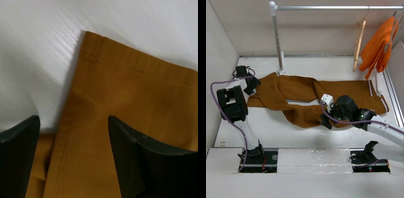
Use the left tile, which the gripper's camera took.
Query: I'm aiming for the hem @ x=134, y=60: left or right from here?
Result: Right
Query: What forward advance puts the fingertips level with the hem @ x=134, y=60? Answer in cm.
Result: 5.2 cm
